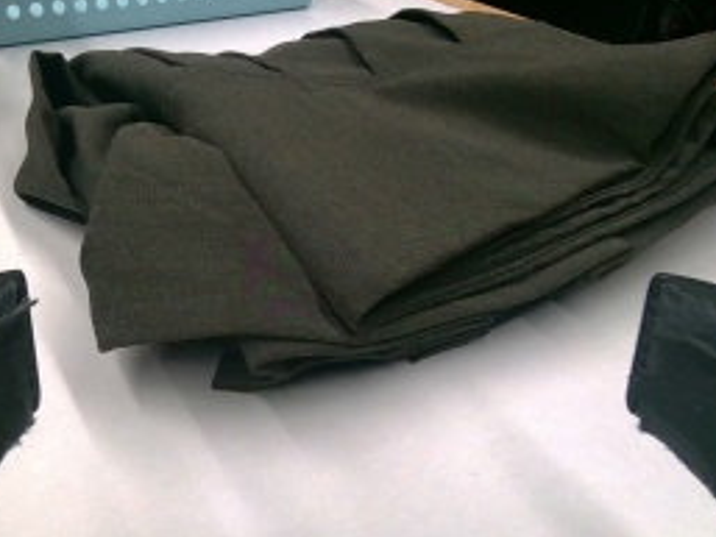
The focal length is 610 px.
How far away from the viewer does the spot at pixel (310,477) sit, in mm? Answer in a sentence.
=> In this image, the depth of the spot at pixel (310,477) is roughly 161mm.
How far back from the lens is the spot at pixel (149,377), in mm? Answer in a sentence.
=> Along the camera's viewing axis, the spot at pixel (149,377) is 179mm out.
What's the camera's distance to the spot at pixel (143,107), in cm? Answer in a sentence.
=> From the lens, the spot at pixel (143,107) is about 22.8cm away.
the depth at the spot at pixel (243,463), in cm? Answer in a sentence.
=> Along the camera's viewing axis, the spot at pixel (243,463) is 16.1cm out.
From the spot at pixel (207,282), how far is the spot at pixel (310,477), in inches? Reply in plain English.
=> Straight-line distance, the spot at pixel (207,282) to the spot at pixel (310,477): 2.4in.
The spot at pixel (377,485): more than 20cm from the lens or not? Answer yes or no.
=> No.
